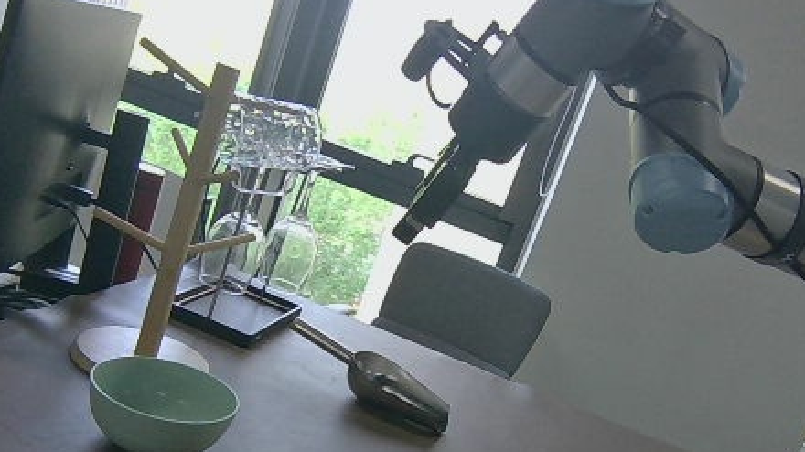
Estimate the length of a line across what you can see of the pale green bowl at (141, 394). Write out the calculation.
Physical size ≈ 13.0 cm
Edge pixels: (92, 408), (236, 408)
Size in pixels = 236 − 92 = 144 px
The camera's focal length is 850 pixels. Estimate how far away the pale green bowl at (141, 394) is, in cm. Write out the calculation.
Depth = focal length × physical size ÷ size in pixels = 850 × 13.0 ÷ 144 = 76.7 cm
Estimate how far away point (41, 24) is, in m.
0.855
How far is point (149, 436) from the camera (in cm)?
72.4
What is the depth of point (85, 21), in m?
0.986
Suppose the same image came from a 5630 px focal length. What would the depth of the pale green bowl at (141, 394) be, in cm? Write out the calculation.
Depth = focal length × physical size ÷ size in pixels = 5630 × 13.0 ÷ 144 = 508.3 cm
